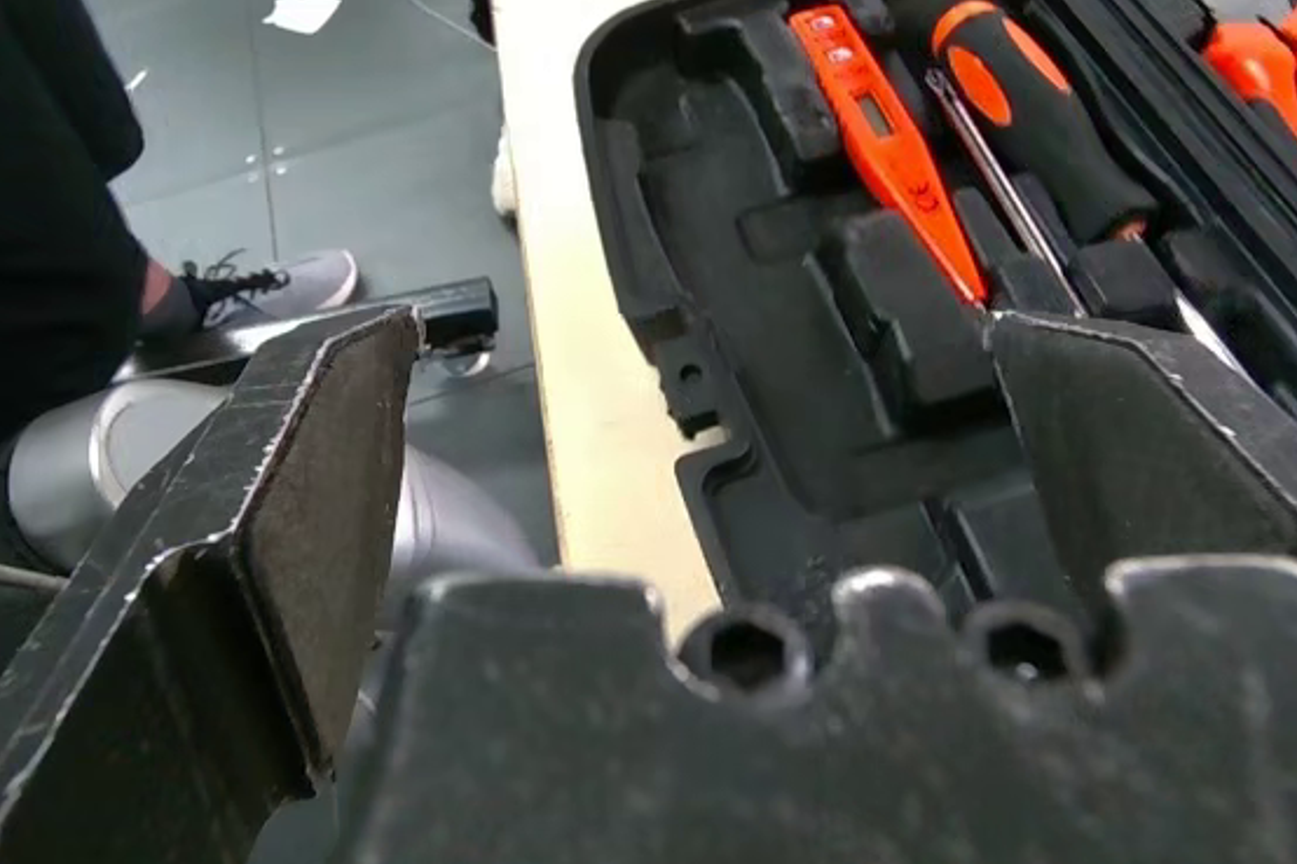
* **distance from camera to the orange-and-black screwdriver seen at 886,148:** 23.4 cm
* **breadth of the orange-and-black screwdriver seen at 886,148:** 1.8 cm
